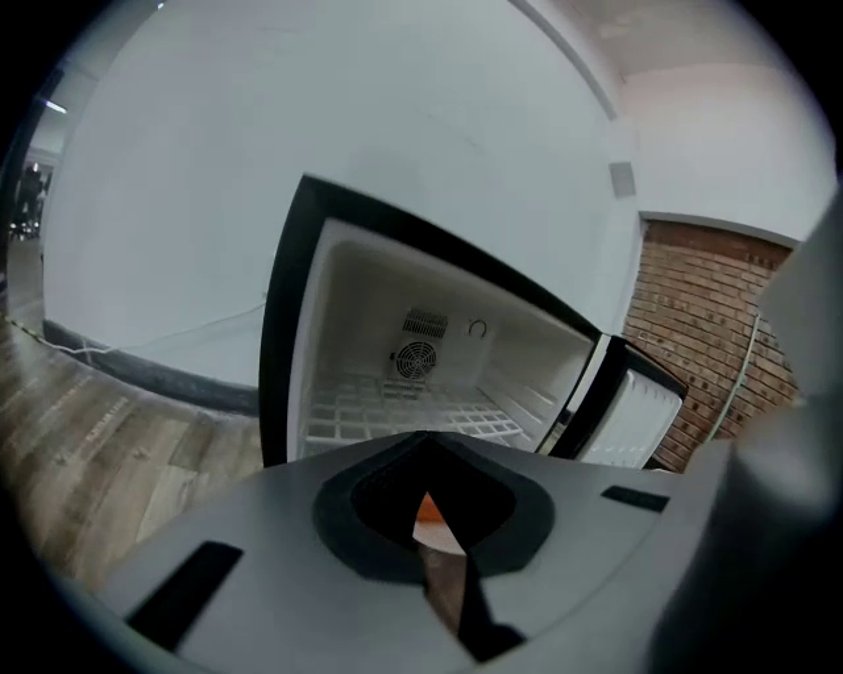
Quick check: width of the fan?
3.1 in
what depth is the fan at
14.7 in
